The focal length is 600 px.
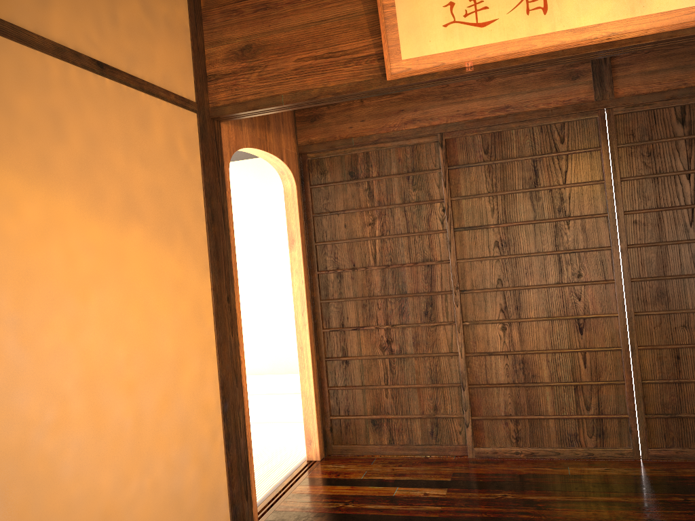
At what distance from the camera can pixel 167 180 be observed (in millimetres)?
2495

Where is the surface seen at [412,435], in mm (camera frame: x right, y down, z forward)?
(416, 1226, 3826)

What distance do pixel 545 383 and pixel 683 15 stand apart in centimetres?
211

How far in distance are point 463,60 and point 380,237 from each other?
157 cm

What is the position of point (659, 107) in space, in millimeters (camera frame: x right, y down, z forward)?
(1745, -759, 3366)

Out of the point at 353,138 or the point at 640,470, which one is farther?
the point at 353,138

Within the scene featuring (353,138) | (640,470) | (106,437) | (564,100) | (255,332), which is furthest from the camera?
(255,332)

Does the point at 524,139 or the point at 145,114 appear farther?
the point at 524,139

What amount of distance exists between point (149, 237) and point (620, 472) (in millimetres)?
2717

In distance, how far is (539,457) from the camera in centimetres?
354

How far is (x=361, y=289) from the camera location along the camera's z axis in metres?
3.93

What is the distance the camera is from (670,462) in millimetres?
3304

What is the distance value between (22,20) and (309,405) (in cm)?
278

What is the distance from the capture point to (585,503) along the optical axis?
2.90 meters

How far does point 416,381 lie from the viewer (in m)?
3.82

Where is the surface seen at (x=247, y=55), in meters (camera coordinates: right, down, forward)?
(-0.47, -0.88, 2.82)

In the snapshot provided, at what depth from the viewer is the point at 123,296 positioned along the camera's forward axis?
2154mm

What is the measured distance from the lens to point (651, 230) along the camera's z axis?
339 cm

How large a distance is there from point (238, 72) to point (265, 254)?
14.8ft

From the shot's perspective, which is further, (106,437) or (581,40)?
(581,40)

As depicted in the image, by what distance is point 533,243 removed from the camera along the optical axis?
3.58m

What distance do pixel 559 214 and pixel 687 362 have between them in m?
1.07

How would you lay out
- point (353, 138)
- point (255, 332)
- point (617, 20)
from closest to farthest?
point (617, 20), point (353, 138), point (255, 332)
